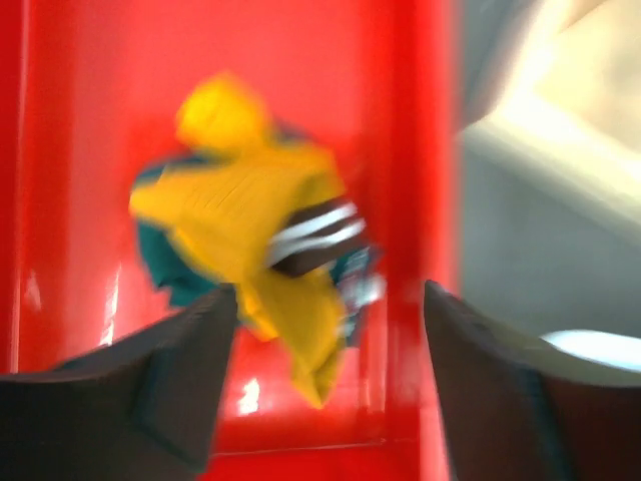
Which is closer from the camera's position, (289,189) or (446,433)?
(446,433)

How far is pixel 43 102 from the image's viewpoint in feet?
0.875

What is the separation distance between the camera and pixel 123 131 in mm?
273

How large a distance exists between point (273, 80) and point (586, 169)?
24.3 centimetres

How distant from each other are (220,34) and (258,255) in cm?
18.0

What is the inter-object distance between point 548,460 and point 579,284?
0.318 meters

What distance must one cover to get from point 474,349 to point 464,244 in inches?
9.24

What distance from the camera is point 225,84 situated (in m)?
0.262

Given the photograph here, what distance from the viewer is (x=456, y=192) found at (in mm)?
315

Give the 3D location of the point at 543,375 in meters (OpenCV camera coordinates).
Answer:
(0.039, 0.024, 0.070)

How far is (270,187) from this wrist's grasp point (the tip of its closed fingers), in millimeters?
92

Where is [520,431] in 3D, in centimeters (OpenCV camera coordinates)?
(3.6, 3.5, 7.1)

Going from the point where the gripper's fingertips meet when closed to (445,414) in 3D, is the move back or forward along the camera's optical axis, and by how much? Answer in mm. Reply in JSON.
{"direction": "back", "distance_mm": 32}

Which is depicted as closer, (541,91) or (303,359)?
(303,359)

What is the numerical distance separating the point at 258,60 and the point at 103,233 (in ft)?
0.547

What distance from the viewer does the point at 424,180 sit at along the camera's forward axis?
0.237 metres

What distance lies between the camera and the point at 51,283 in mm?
263

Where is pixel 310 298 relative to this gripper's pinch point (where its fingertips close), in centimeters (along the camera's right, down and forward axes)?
(-1.0, 1.5, 8.9)

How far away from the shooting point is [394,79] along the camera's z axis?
0.282 m

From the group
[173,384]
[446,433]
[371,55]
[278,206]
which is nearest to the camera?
[173,384]

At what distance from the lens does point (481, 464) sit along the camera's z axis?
0.090m

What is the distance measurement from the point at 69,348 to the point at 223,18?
10.16 inches

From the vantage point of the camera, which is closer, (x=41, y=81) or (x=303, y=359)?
(x=303, y=359)

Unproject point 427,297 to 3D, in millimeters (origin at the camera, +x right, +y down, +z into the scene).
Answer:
(37, 21, 144)

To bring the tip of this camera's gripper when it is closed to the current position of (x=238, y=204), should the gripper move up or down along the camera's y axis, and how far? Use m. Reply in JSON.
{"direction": "up", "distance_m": 0.039}

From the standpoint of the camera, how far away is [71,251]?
26.6 cm

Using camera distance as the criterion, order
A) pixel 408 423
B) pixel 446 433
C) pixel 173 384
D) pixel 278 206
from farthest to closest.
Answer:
1. pixel 408 423
2. pixel 278 206
3. pixel 446 433
4. pixel 173 384
